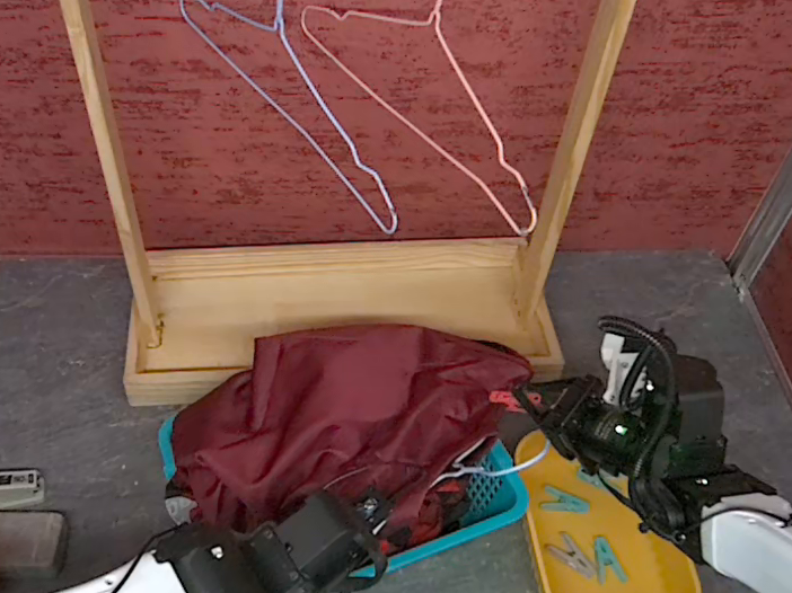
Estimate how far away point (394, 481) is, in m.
0.802
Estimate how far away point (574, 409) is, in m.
0.782
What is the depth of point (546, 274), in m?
1.053
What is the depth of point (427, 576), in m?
0.924
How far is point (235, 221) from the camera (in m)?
1.202
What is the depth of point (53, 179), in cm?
115.1
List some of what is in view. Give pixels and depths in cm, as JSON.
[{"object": "wooden clothes rack", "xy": [184, 308], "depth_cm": 117.9}]
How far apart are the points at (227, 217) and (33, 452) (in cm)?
42.7
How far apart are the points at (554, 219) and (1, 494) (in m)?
0.728
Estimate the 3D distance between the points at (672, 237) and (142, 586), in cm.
100.0
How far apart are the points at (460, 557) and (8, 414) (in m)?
0.600
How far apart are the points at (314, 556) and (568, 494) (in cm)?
49.0
